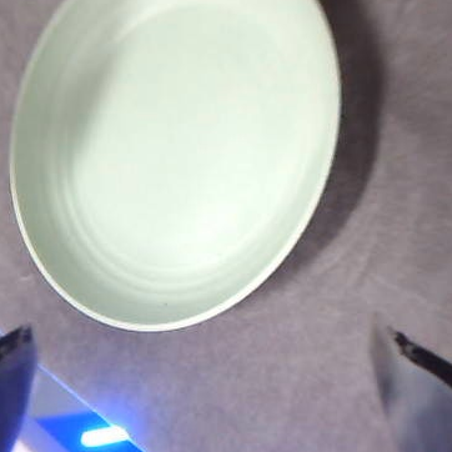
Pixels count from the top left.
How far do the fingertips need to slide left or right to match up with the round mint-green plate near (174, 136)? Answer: 1.7cm to the left
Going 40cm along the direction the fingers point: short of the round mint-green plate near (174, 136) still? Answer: No
